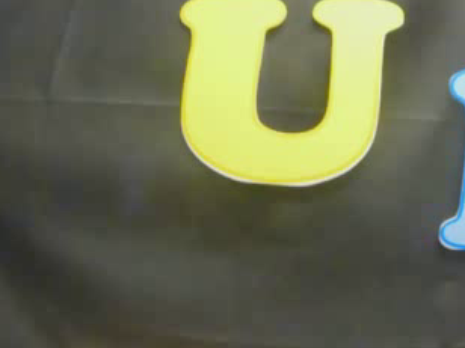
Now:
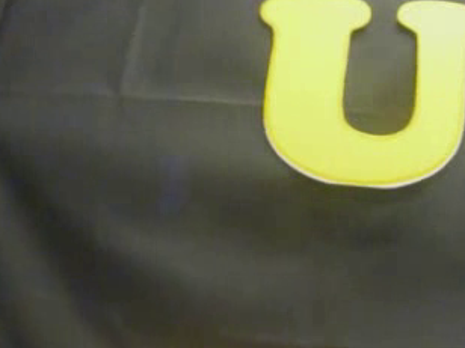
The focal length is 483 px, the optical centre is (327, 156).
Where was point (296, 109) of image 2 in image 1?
[211, 108]
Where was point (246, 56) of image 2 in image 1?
[168, 57]
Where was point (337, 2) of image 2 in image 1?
[254, 1]
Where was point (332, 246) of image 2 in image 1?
[251, 244]
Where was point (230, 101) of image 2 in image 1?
[153, 102]
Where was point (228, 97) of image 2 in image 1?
[152, 98]
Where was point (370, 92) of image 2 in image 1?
[285, 90]
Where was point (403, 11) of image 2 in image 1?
[319, 8]
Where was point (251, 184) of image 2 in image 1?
[175, 183]
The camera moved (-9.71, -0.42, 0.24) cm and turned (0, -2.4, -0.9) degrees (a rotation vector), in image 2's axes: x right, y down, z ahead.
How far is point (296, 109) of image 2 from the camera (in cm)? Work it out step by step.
Same point in image 1: (211, 108)
Lens distortion: too large to triangulate
Depth by eye: about 73.6 cm
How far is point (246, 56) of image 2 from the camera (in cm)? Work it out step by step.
Same point in image 1: (168, 57)
Lens distortion: too large to triangulate
Depth by eye: about 75.6 cm
